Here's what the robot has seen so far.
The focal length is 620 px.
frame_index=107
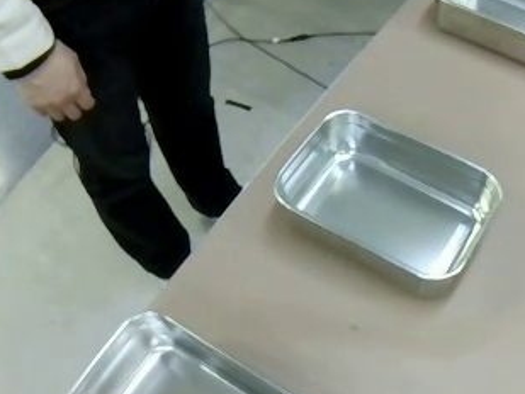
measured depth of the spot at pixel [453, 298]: 20.7 inches
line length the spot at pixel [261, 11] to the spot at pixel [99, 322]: 48.5 inches
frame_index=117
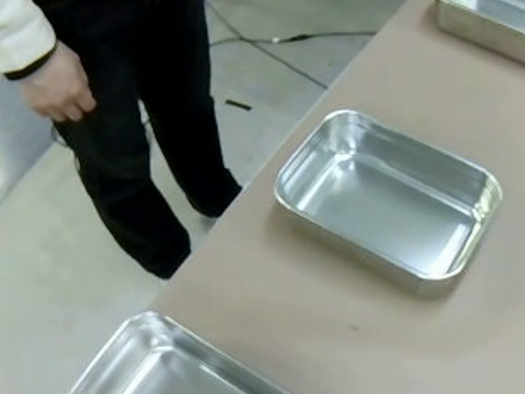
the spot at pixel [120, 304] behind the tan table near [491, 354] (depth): 43.6 inches
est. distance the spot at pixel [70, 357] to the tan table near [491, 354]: 50.8 inches
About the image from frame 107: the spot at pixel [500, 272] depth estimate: 21.0 inches
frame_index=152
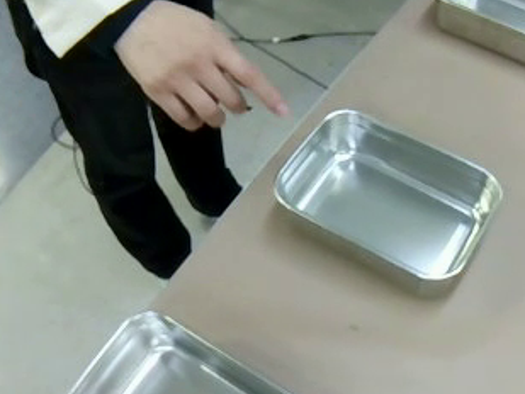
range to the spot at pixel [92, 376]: 18.4 inches
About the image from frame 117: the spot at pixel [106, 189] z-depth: 47.7 inches
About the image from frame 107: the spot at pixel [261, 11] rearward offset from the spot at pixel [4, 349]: 23.5 inches
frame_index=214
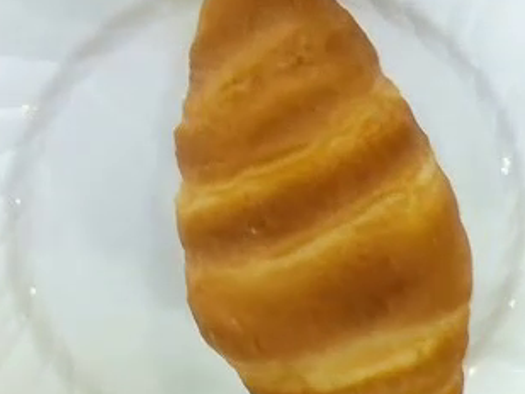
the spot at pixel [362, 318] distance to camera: 4.9 inches
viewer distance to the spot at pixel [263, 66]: 5.0 inches
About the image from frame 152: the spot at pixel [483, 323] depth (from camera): 19.9 inches
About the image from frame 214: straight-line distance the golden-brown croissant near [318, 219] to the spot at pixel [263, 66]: 1.3 inches
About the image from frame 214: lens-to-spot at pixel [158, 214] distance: 6.4 inches
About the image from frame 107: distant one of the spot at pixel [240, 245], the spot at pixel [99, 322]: The spot at pixel [99, 322]
